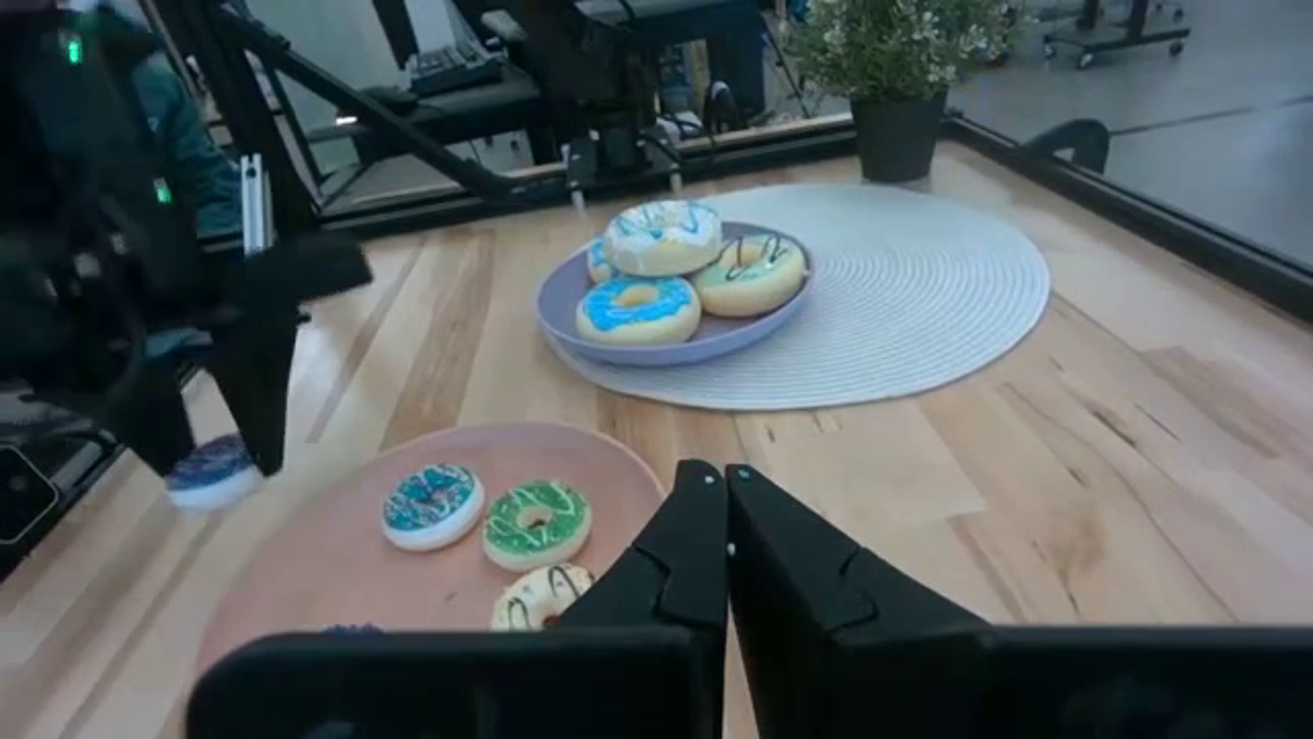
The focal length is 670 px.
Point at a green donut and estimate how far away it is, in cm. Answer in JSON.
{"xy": [540, 516], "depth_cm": 30.0}
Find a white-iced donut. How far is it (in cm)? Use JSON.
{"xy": [663, 237], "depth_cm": 43.6}
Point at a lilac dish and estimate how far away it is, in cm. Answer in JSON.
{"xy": [727, 335], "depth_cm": 40.3}
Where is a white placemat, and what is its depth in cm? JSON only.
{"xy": [928, 298], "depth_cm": 44.7}
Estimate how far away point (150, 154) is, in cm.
28.8
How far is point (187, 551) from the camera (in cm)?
34.7
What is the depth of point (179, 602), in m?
0.317
